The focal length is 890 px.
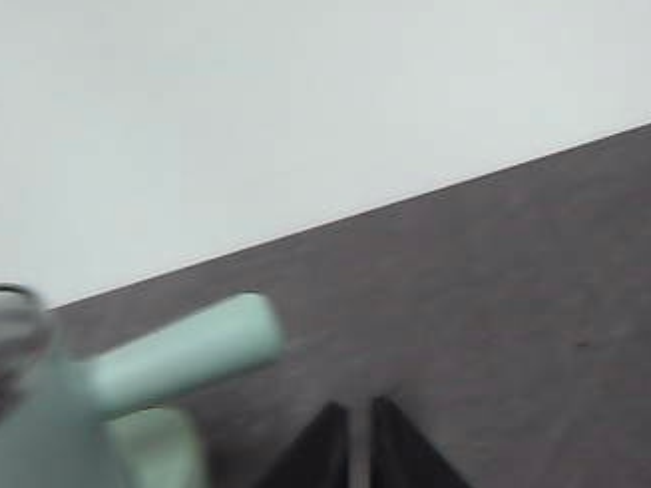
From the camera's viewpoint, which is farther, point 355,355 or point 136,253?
point 136,253

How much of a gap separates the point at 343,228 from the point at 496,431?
1.093 feet

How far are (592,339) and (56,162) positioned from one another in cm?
47.3

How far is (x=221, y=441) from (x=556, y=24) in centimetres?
42.0

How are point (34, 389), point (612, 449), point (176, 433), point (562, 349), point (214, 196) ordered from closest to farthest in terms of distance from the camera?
point (34, 389), point (612, 449), point (176, 433), point (562, 349), point (214, 196)

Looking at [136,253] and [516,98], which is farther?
[136,253]

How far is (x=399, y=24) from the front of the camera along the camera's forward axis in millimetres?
708

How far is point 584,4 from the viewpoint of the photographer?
2.292 ft

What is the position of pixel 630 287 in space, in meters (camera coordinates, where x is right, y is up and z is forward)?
(0.178, -0.026, 0.520)

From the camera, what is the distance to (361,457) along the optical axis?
459mm

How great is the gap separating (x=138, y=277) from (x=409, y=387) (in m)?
0.363

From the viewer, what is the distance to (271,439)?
0.501 m

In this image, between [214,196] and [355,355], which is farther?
[214,196]

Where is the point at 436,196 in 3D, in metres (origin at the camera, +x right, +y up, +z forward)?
(0.094, 0.040, 0.750)

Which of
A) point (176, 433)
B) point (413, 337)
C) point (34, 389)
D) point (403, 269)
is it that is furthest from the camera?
point (403, 269)

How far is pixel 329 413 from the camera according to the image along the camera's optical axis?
0.384 ft

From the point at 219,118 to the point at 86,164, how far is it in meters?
0.119

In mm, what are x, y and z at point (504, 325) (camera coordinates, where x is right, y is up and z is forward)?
(106, -48, 529)

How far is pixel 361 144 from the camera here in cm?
74.6

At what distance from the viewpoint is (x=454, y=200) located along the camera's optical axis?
72.8 cm

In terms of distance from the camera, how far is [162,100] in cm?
73.5

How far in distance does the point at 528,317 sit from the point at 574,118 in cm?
26.9

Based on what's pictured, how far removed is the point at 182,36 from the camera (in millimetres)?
716
